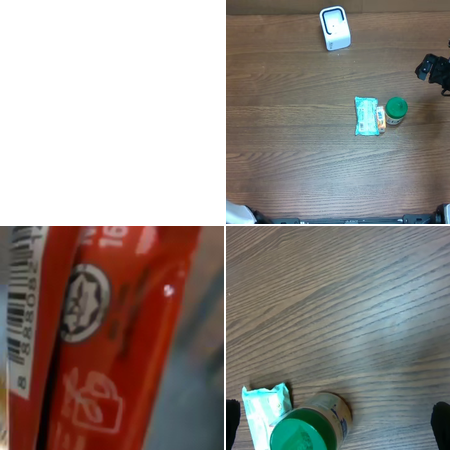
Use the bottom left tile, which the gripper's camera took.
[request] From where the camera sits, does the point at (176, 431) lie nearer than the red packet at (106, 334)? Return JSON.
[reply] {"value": false}
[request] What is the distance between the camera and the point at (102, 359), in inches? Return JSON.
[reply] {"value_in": 2.3}
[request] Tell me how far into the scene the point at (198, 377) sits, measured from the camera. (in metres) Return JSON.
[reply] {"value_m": 0.343}
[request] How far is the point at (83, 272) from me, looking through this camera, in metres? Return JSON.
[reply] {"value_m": 0.059}
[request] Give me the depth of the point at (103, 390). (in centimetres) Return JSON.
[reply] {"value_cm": 5.7}
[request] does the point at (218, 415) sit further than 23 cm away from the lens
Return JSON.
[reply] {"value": true}
